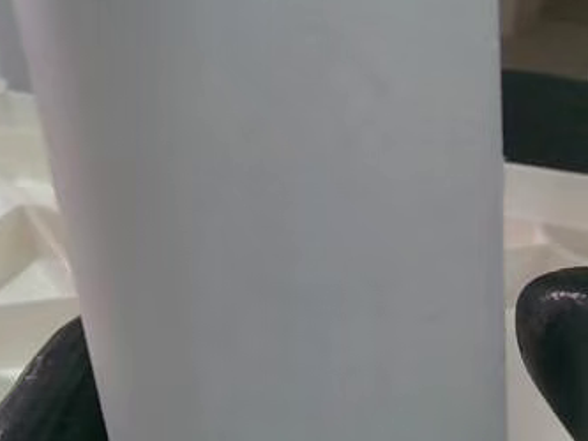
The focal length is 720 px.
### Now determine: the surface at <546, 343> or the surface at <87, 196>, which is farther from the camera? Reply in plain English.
Of the surface at <546, 343> and the surface at <87, 196>, the one with the larger depth is the surface at <546, 343>.

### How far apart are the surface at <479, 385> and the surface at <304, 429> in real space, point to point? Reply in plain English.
The real-world distance between the surface at <479, 385> and the surface at <304, 429> is approximately 0.019m.

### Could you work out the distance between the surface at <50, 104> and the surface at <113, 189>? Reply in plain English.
Between the surface at <50, 104> and the surface at <113, 189>, the distance is 0.010m.

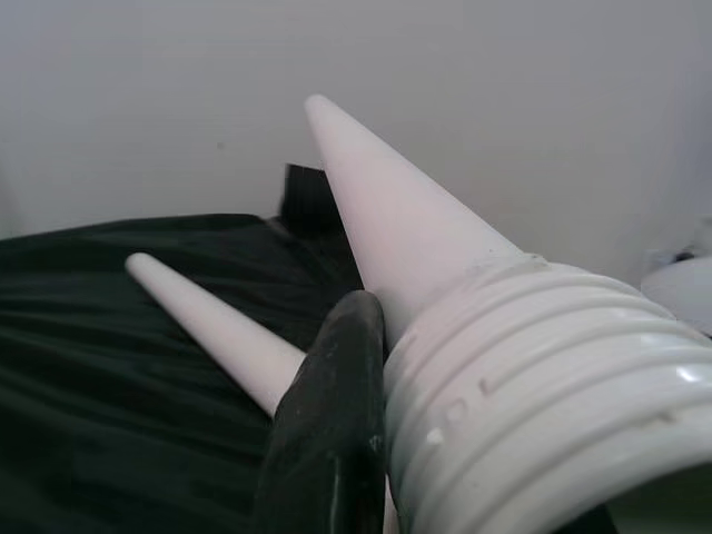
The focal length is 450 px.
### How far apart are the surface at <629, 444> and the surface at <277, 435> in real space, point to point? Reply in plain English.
The real-world distance between the surface at <629, 444> and the surface at <277, 435> is approximately 0.045m.

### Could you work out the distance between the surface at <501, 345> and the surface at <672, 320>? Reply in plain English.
Between the surface at <501, 345> and the surface at <672, 320>, the distance is 0.029m.

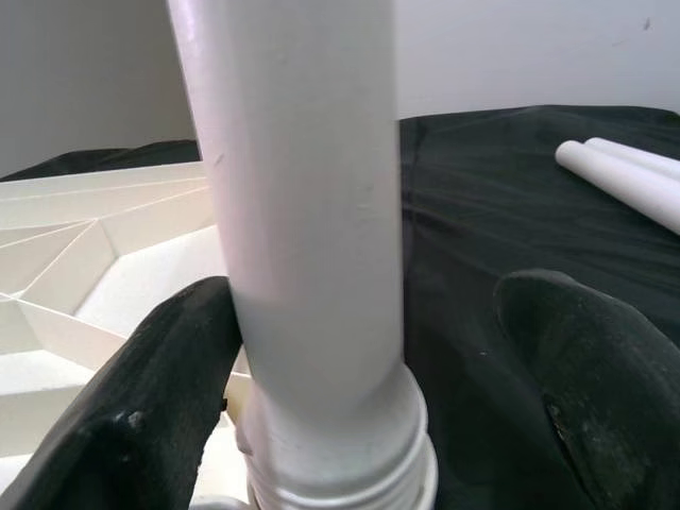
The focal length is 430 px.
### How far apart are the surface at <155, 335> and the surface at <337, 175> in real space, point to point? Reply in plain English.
The real-world distance between the surface at <155, 335> and the surface at <337, 175> is approximately 0.040m.

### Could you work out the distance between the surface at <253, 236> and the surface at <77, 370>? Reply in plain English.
Between the surface at <253, 236> and the surface at <77, 370>, the distance is 0.183m.

